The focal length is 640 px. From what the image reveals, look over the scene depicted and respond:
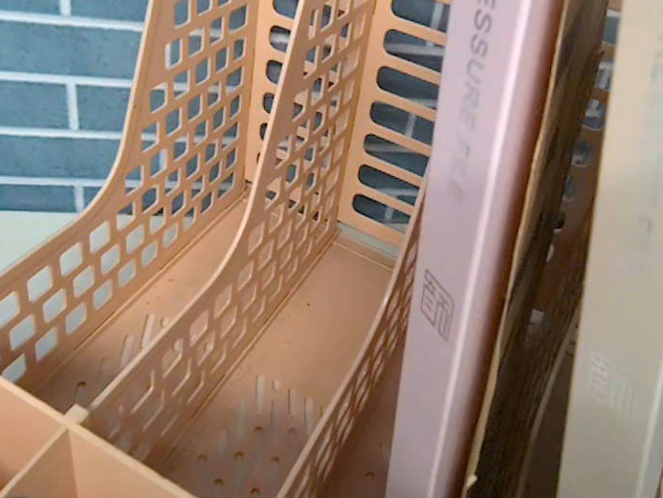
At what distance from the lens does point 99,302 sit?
0.406 m

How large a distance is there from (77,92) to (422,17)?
24.7 centimetres

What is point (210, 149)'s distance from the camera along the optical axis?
17.81 inches

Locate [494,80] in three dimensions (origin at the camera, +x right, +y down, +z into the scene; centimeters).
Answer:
(3.2, -3.1, 12.3)

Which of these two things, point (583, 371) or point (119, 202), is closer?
point (583, 371)

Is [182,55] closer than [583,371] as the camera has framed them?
No

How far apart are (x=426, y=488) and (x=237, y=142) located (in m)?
0.331

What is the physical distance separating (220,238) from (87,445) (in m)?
0.244

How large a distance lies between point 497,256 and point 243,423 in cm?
26.7

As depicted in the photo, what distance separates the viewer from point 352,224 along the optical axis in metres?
0.490

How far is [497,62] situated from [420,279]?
61 millimetres

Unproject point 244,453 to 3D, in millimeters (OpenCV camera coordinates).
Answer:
(-47, 100, 368)

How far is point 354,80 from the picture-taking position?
41.2 cm

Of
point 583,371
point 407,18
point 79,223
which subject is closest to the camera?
point 583,371

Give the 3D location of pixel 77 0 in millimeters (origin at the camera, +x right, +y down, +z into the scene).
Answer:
(-167, -152, 407)

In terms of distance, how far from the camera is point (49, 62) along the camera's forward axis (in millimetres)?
430

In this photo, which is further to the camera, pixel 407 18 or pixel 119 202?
pixel 407 18

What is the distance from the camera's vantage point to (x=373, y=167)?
1.495 ft

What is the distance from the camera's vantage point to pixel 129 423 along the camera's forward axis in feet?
0.998

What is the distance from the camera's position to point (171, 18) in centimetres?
34.2

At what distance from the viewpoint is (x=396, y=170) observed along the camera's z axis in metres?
0.450

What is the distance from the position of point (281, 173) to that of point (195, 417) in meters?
0.135

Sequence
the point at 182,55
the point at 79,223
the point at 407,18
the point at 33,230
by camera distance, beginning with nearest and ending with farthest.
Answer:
the point at 79,223, the point at 182,55, the point at 407,18, the point at 33,230
